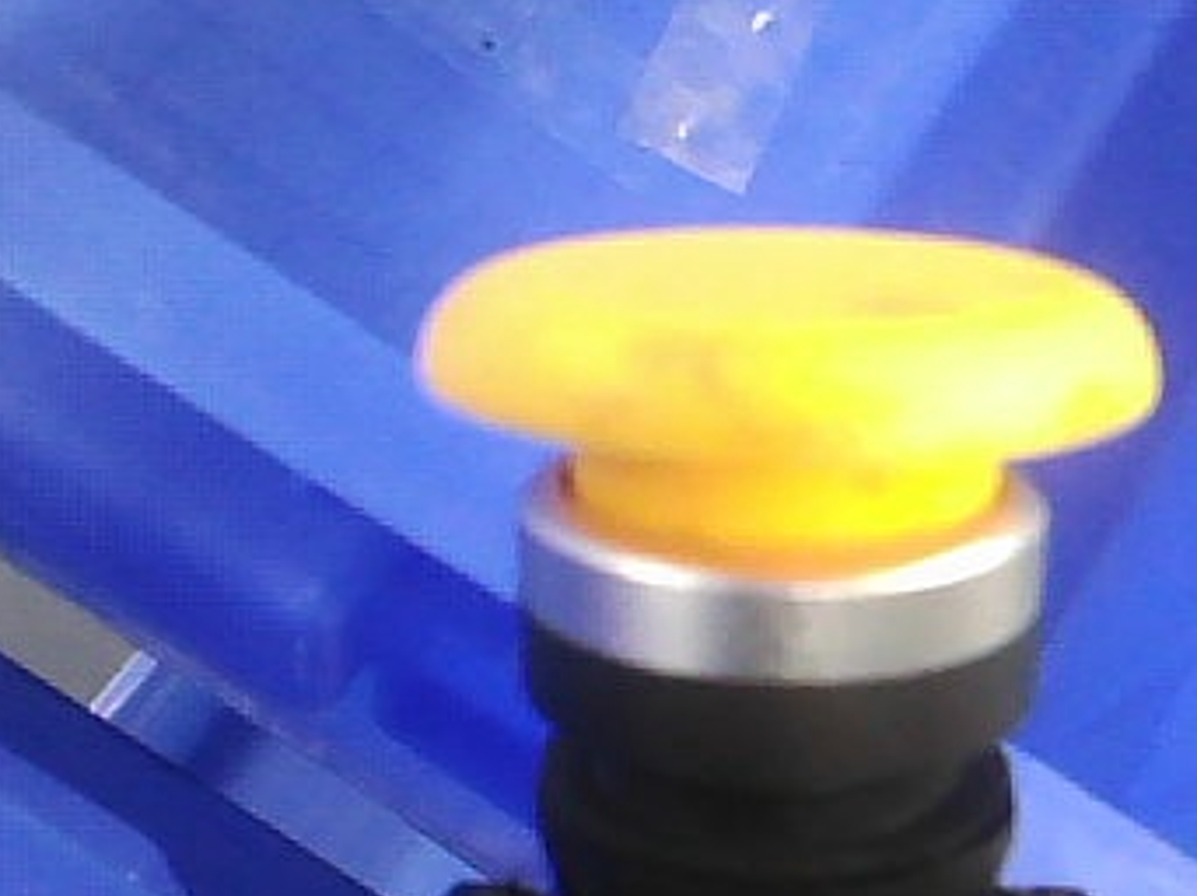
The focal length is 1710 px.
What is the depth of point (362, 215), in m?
0.334
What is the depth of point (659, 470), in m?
0.094
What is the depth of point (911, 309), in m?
0.094
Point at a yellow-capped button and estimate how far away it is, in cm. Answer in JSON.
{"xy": [775, 397], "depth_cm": 8.8}
